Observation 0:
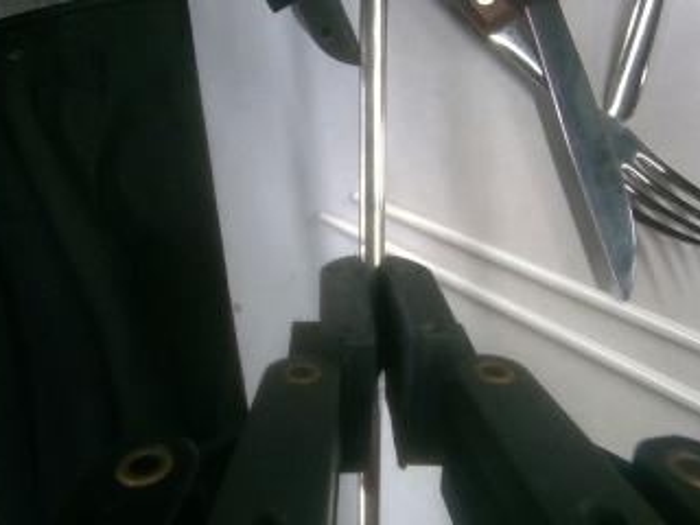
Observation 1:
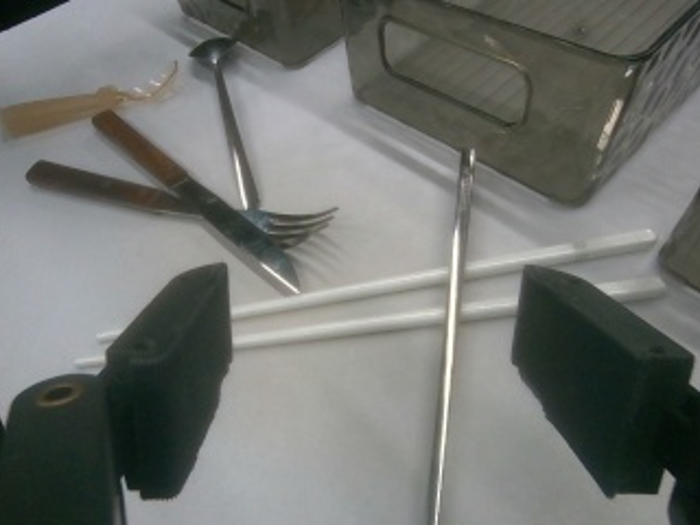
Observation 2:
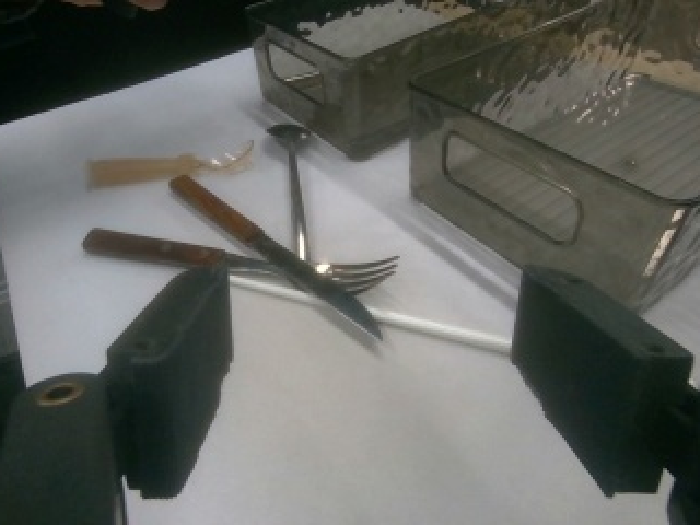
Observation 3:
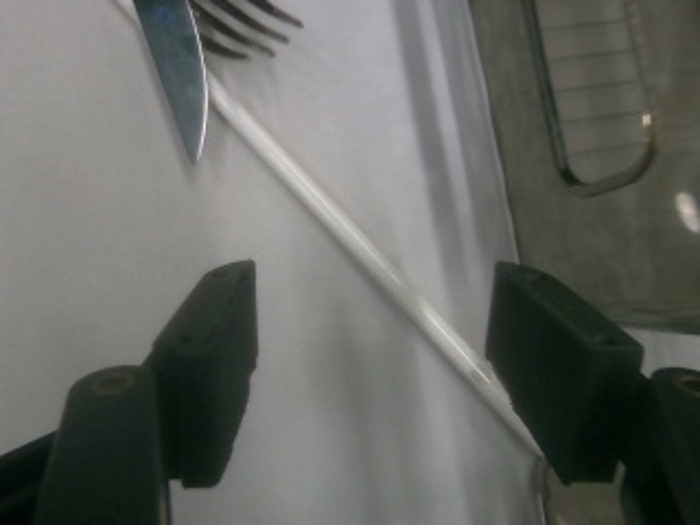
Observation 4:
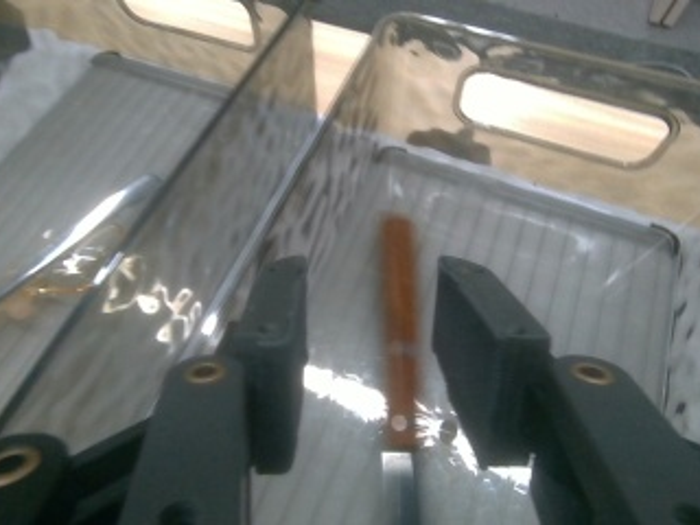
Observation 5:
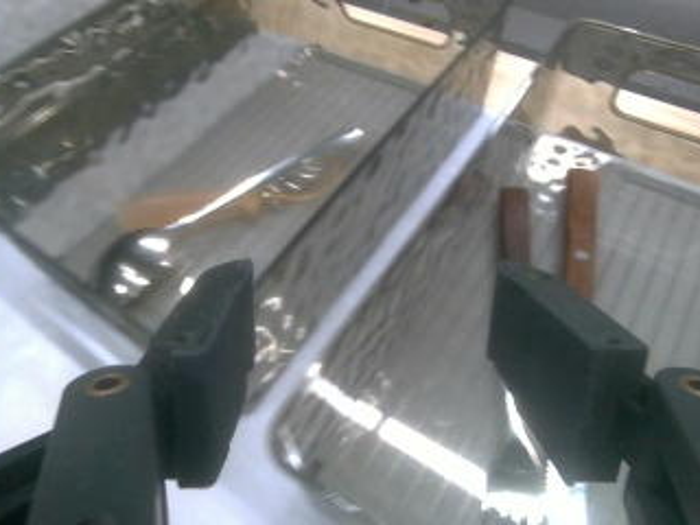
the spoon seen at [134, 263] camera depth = 257 mm
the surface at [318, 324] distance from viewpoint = 237 mm
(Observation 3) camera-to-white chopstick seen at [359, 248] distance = 142 mm
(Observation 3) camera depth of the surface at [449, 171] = 148 mm
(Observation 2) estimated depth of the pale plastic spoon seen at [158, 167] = 355 mm
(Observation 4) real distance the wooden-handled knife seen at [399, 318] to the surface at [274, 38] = 124 mm
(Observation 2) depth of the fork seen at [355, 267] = 267 mm
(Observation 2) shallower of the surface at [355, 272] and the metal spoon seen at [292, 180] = The surface at [355, 272]
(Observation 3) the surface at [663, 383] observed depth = 67 mm
